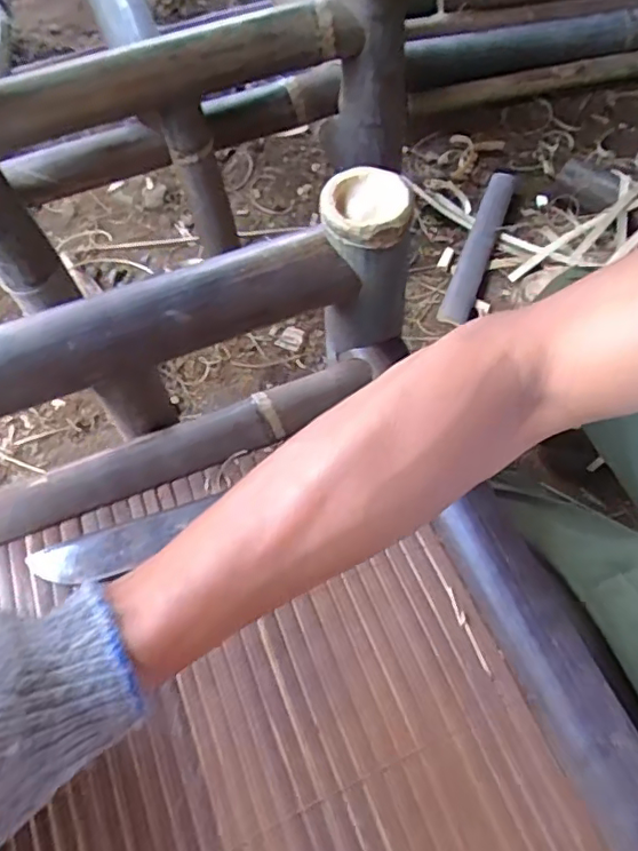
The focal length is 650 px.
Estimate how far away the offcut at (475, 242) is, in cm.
109.5
